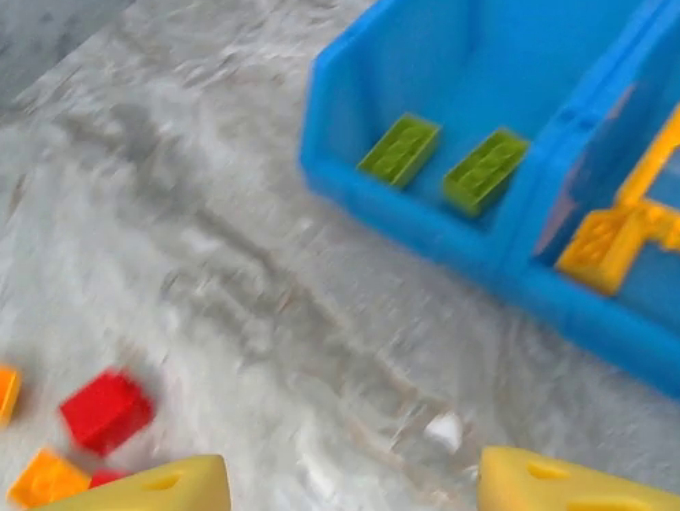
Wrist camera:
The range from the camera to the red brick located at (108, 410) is 12.3 in.
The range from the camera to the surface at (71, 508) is 2.8 in.
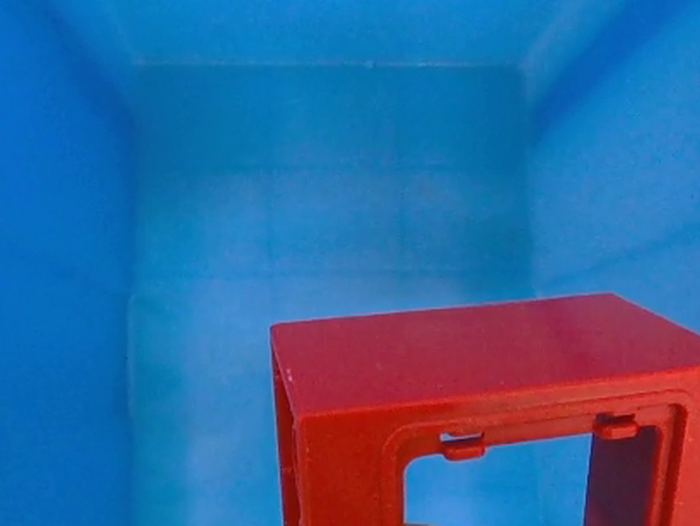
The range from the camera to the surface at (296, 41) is 8.0 in.
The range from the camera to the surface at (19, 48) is 5.2 in.
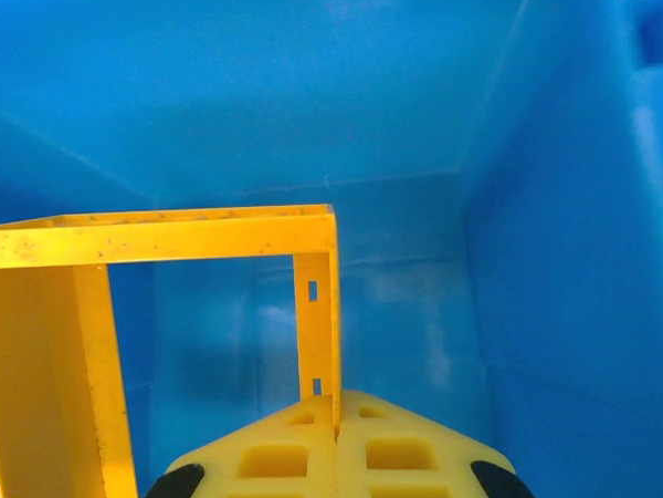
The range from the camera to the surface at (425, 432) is 2.8 in.
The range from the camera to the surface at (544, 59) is 3.2 in.
